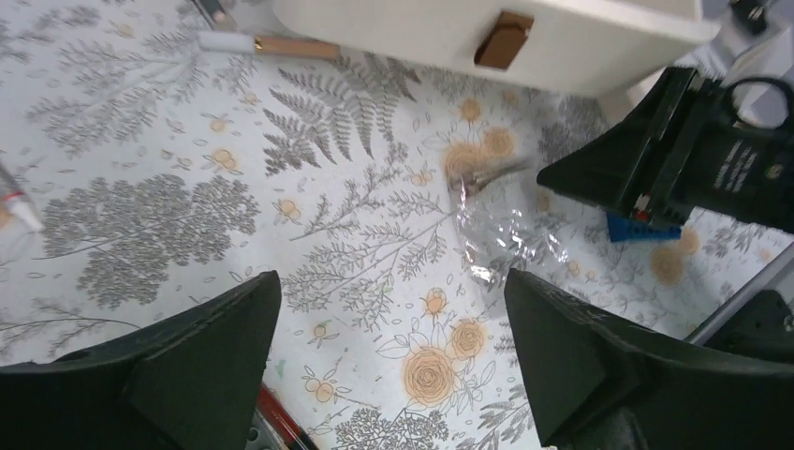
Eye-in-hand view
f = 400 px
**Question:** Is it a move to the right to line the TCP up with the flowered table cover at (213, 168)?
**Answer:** Nope

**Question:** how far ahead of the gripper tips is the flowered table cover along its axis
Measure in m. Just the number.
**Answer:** 0.139

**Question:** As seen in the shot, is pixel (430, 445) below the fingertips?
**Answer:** Yep

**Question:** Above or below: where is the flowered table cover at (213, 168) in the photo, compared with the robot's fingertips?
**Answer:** Above

